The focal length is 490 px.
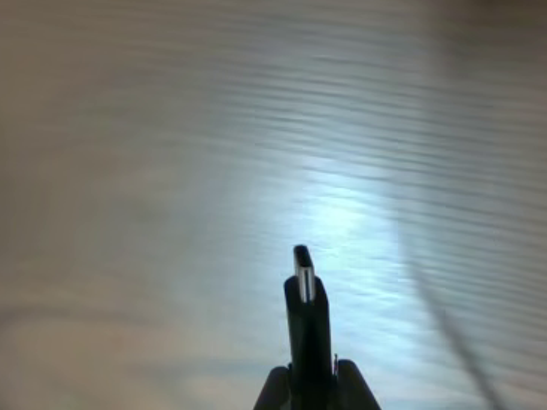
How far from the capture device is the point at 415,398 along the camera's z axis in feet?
0.69

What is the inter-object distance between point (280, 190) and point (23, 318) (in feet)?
0.56

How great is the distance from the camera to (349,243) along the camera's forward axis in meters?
0.19

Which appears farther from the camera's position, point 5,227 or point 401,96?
point 5,227

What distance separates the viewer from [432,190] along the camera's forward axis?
167 millimetres

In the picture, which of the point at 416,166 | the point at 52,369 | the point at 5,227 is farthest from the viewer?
the point at 52,369

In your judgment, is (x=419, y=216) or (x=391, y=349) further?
(x=391, y=349)

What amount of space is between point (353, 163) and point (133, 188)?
3.64 inches

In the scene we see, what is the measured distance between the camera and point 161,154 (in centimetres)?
19.2

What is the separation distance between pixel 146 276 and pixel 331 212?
3.74 inches

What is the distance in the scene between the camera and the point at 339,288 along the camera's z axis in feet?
0.65

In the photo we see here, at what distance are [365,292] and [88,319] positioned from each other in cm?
14.5

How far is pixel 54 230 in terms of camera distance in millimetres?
227

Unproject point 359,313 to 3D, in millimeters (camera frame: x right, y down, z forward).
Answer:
(36, 46, 199)

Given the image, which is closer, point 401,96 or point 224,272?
point 401,96

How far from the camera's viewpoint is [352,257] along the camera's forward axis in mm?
188

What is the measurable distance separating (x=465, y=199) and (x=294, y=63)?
0.07 meters

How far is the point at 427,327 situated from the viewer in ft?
0.63

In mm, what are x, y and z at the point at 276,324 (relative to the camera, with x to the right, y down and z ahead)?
(2, 53, 215)

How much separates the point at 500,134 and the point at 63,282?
20.7 centimetres

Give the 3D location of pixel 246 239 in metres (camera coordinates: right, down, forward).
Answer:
(-0.011, 0.014, 0.199)

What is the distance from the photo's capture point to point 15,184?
8.70 inches

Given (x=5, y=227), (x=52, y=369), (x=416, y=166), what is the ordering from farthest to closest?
(x=52, y=369) → (x=5, y=227) → (x=416, y=166)
